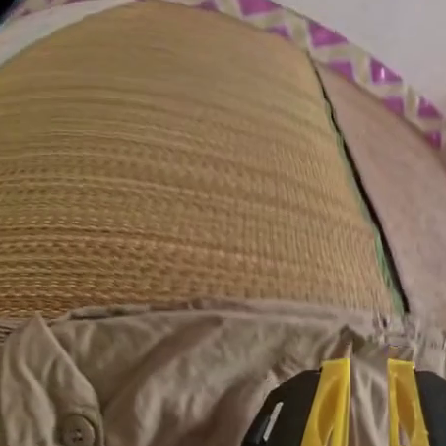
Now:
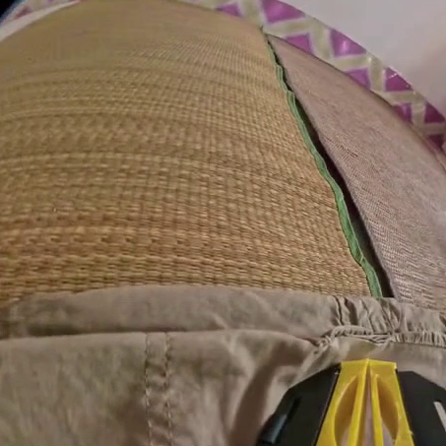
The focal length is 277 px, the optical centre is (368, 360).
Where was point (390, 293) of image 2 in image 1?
[408, 311]
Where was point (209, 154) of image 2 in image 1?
[291, 202]
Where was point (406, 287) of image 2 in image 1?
[419, 307]
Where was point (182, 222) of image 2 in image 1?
[283, 255]
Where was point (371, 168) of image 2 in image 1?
[401, 207]
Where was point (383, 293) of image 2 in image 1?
[403, 311]
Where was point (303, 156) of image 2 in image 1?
[352, 201]
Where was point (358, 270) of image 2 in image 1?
[388, 293]
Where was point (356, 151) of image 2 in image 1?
[390, 190]
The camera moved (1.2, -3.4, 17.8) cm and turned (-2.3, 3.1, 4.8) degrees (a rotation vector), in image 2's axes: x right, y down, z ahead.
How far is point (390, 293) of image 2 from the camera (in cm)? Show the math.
Match in image 1: (408, 311)
Lens distortion: small
Corrected for the turn = (408, 311) rotated by (2.3, -3.1, -4.8) degrees = (388, 297)
Disparity in y = 297 - 293 = 4 px, too small to triangulate
Estimated depth ≈ 41.0 cm
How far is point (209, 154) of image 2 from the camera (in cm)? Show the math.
Match in image 1: (291, 202)
Lens distortion: too large to triangulate
Estimated depth ≈ 26.6 cm
